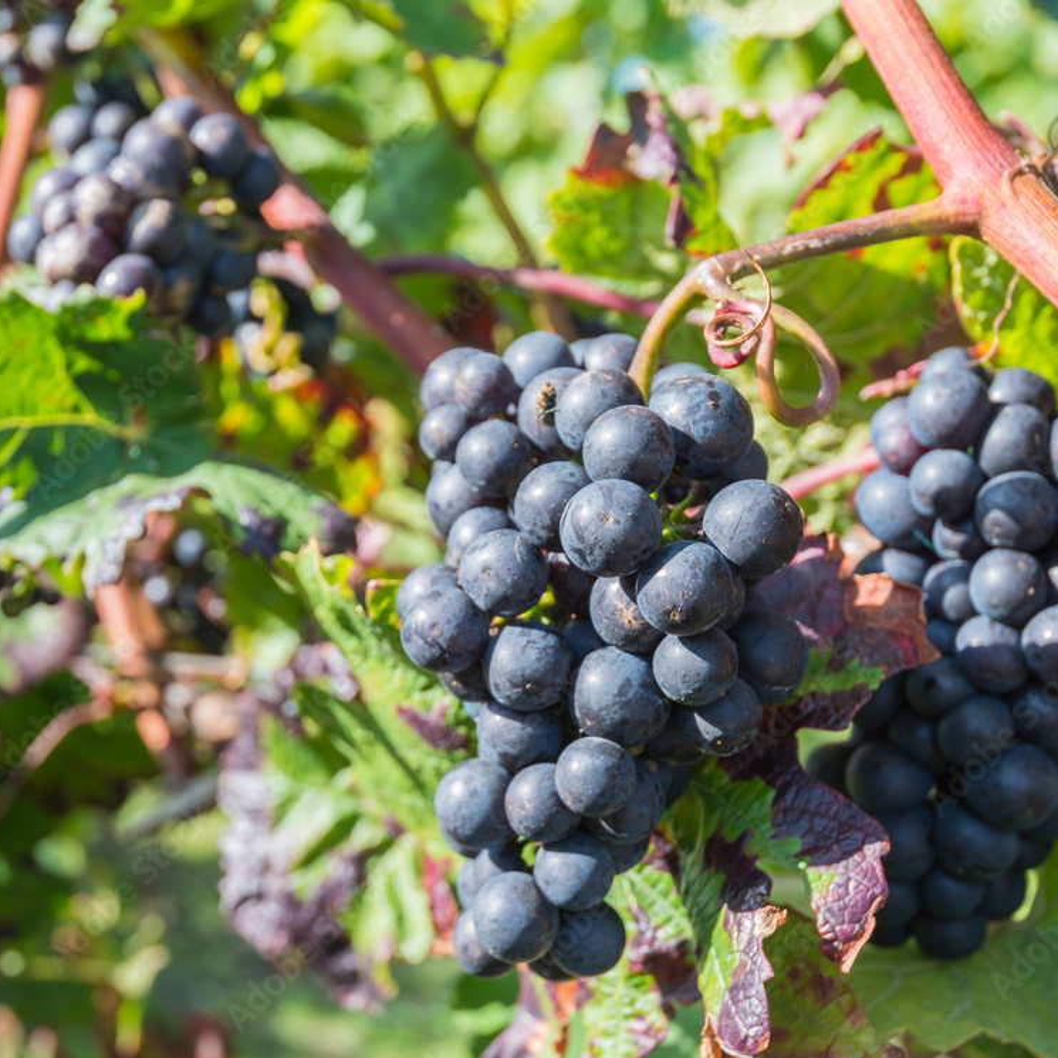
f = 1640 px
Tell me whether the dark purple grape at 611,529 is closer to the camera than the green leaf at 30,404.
Yep
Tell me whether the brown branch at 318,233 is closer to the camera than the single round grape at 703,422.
Nope
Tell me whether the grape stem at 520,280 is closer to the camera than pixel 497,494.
Nope
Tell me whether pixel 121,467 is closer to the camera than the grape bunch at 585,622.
Nope
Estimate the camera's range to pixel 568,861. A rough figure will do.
11 in
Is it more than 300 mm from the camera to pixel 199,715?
Yep
